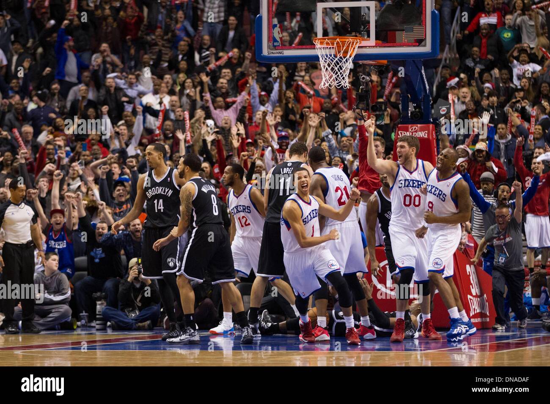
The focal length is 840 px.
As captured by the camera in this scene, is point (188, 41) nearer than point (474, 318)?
No

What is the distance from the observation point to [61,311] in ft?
47.0

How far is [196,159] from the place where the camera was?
36.2 ft

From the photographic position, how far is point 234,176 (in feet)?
40.8

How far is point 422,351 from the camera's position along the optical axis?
9.57 meters

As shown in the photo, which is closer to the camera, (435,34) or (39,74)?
(435,34)

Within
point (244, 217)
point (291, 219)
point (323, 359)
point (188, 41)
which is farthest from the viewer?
point (188, 41)

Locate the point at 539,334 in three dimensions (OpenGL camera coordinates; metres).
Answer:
(3.78, -1.89, -11.96)

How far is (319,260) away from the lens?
1066 cm

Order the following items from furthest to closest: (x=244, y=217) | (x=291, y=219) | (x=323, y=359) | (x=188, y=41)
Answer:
(x=188, y=41) > (x=244, y=217) > (x=291, y=219) > (x=323, y=359)

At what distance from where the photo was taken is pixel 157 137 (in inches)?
711

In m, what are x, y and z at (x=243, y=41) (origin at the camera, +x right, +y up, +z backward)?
(-0.80, 4.15, -21.67)

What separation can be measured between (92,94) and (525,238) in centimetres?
1094

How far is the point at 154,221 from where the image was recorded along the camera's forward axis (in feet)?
36.5

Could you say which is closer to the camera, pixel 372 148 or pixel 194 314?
pixel 372 148

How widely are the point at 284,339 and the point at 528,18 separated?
12398 millimetres

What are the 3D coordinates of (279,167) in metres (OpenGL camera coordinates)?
(0.07, 0.47, -11.38)

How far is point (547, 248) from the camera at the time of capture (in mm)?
15008

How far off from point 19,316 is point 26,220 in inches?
69.8

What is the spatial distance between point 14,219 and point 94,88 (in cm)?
759

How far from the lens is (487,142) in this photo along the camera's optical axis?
17.0 m

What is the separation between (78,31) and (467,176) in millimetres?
13854

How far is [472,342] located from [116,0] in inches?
640
